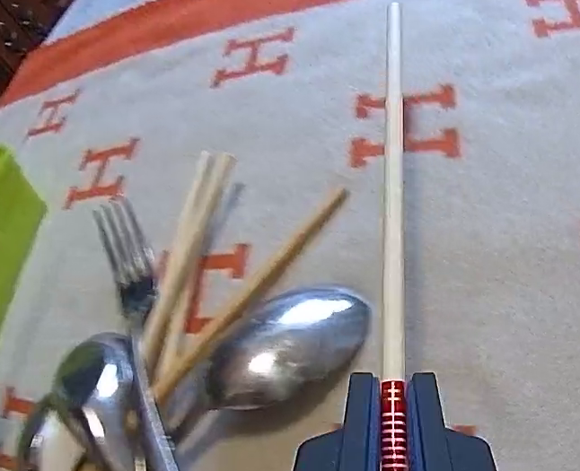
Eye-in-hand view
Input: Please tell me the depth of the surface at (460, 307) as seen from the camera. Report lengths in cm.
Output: 17 centimetres.
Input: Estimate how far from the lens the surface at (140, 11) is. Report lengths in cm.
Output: 42 centimetres.
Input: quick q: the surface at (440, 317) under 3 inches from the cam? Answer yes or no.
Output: No.
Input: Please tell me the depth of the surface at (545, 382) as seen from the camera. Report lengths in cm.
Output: 15 centimetres.
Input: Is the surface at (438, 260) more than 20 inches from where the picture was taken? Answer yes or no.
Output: No.
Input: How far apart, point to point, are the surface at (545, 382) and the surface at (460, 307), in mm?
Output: 39 millimetres.
